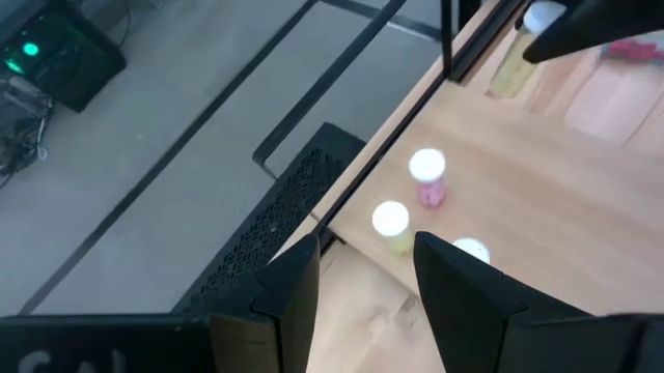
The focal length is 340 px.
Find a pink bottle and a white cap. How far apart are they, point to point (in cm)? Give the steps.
Pink bottle: pixel (427, 161), depth ≈ 25.0 cm
White cap: pixel (390, 218), depth ≈ 24.0 cm
Gap in the image plane ≈ 5.1 cm
Depth gap = 25.0 − 24.0 = 1.0 cm
Distance = √(gap in the image plane² + depth gap²) = √(5.1² + 1.0²) = 5.2 cm
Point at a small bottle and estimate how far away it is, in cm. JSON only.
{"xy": [517, 66], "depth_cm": 22.9}
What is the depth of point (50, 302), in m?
1.582
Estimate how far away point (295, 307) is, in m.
0.072
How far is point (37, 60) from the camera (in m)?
1.944
